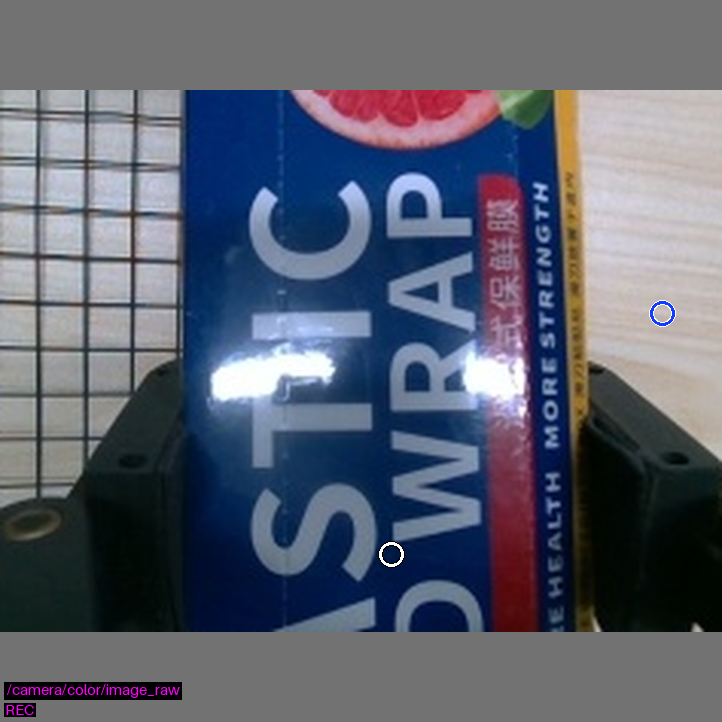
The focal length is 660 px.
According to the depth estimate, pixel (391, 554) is 7.8 centimetres from the camera.
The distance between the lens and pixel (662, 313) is 21.9 centimetres.
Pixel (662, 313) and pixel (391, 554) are 17.2 centimetres apart.
